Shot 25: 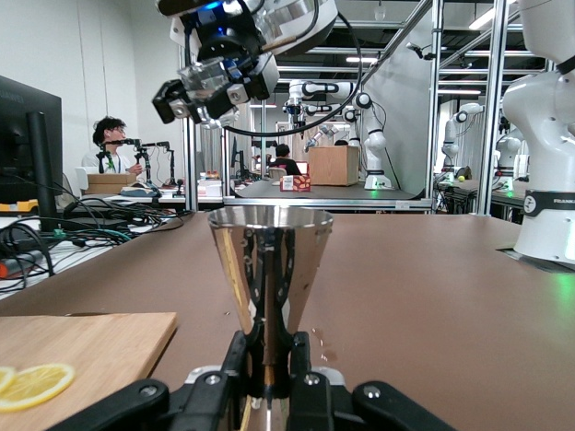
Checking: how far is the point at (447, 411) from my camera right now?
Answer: 29.6 centimetres
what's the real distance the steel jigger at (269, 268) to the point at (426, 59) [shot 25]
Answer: 222.8 centimetres
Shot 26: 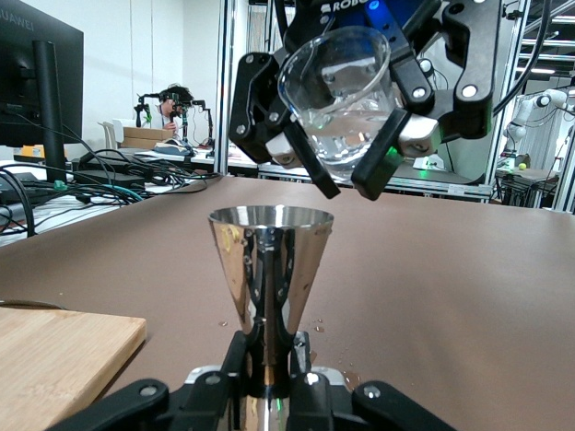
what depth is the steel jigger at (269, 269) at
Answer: 11.4 centimetres
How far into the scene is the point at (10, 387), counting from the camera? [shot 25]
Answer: 29.7 centimetres
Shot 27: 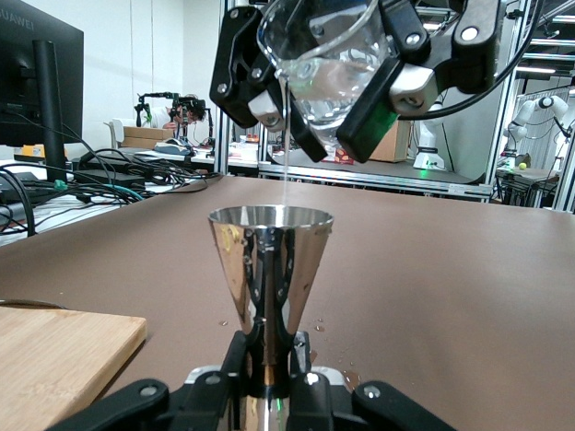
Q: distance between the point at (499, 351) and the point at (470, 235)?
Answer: 48.0 centimetres
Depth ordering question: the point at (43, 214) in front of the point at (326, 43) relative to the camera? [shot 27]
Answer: Nope
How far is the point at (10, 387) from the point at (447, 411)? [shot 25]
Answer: 36.5 centimetres
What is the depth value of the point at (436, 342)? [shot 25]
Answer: 41.2 centimetres
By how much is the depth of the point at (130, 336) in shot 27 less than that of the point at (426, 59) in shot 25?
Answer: 171.0 centimetres
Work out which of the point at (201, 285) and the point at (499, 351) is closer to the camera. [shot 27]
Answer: The point at (499, 351)
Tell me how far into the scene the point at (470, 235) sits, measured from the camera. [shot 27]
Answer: 76.0 centimetres
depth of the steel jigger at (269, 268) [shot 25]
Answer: 11.5 centimetres
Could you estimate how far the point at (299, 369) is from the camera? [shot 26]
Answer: 12.7 centimetres
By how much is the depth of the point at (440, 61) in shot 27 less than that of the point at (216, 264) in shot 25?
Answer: 53.7 centimetres
